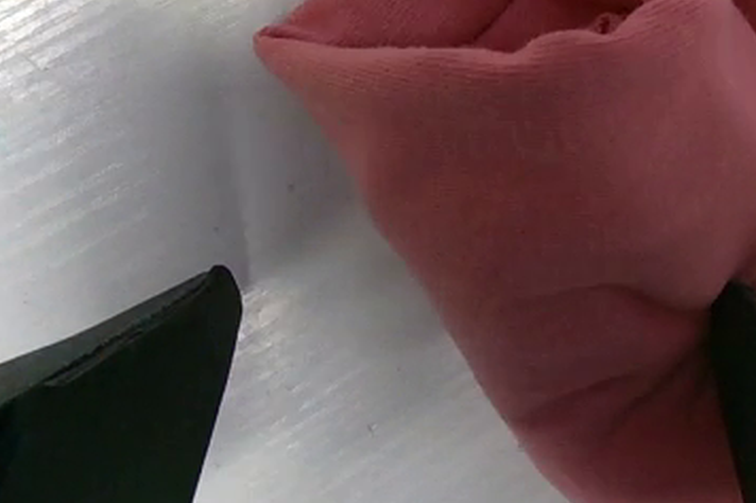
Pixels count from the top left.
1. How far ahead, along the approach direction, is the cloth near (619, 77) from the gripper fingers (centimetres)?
Looks like 0.8 centimetres.
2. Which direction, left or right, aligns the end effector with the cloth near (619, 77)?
Right, that's it.
